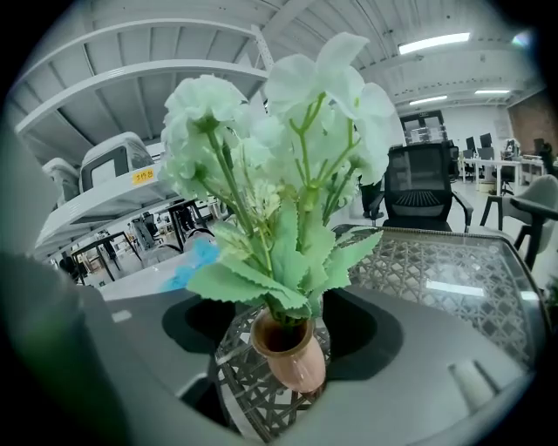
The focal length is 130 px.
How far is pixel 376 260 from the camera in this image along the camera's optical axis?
29.4cm

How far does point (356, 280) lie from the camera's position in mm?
261

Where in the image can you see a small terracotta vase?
[296, 356]

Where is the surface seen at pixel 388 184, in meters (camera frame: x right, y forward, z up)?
(0.812, 0.809, 0.255)

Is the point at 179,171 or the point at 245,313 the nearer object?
the point at 179,171

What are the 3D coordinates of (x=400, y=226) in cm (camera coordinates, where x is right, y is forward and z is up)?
(83.8, 72.7, -6.1)

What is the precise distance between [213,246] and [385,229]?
701 millimetres

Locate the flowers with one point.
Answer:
(280,122)

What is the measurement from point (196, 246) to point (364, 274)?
24.74 inches

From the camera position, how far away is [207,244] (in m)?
0.549

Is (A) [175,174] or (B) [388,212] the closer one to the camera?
(A) [175,174]

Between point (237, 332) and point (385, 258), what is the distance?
389 mm

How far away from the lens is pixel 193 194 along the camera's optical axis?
0.215 feet

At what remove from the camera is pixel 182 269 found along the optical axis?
39.9 cm

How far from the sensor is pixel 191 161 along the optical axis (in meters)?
0.055

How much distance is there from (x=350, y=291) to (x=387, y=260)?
1.082ft

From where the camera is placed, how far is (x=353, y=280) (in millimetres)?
264

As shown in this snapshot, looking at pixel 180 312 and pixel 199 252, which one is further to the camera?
pixel 199 252

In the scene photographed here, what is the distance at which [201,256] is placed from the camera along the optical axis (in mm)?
489
